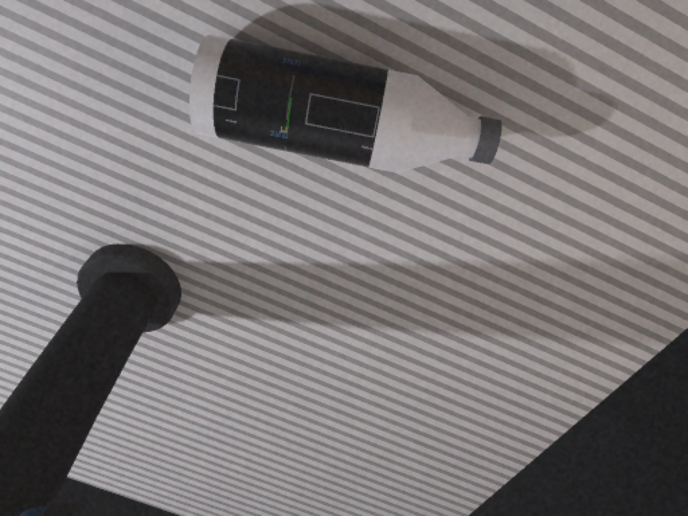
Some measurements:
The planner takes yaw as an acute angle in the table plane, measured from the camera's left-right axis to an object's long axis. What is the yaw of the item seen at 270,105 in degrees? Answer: 9 deg.
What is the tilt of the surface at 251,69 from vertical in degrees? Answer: 41 deg.
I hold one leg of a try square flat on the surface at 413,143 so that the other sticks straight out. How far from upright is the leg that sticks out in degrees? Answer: 25 deg.
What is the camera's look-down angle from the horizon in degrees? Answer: 55 deg.
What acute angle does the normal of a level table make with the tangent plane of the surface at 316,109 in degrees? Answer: 71 deg.
